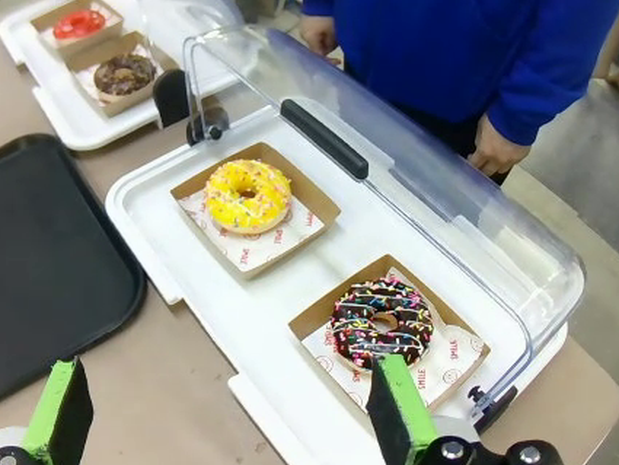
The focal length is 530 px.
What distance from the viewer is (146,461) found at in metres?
0.42

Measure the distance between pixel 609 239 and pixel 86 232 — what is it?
170.3 cm

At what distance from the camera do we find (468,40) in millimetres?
614

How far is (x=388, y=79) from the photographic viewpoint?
0.76m

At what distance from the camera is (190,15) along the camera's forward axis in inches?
21.16

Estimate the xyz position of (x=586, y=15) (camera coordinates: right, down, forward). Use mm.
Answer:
(317, -236, 503)

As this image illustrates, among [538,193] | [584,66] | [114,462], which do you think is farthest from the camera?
[538,193]

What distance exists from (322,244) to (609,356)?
1.26 m

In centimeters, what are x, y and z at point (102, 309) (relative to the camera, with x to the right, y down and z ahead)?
(-20.9, 8.1, 50.5)

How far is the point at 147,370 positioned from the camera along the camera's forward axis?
470 millimetres

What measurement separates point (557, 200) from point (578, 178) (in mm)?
179

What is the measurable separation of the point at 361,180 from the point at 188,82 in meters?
0.30

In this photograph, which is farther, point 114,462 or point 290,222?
point 290,222

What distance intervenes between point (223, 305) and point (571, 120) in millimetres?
2037

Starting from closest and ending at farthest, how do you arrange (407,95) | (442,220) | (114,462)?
(442,220) → (114,462) → (407,95)

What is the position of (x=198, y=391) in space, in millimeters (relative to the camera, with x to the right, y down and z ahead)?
(-99, 146, 461)

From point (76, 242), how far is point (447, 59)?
0.52 metres

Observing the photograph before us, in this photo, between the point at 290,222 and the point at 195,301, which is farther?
the point at 290,222

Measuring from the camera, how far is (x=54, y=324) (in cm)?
49.0

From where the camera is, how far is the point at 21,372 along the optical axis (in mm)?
456

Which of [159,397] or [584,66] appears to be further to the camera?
[584,66]

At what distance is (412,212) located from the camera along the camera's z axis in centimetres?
34.5

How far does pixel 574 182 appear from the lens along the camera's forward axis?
1.83m
